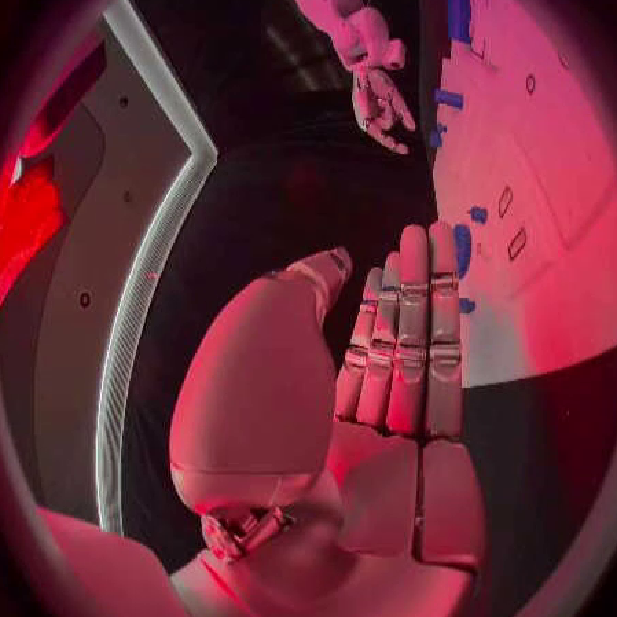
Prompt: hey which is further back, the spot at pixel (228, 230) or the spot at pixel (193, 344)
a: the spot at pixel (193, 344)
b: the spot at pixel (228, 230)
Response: b

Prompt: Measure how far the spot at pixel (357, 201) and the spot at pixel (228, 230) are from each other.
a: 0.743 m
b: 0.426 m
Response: a

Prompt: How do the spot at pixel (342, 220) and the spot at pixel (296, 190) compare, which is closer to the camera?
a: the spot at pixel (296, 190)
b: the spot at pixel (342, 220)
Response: b

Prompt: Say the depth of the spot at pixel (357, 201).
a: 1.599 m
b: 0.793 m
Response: b

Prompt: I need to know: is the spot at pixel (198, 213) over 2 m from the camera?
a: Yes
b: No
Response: b

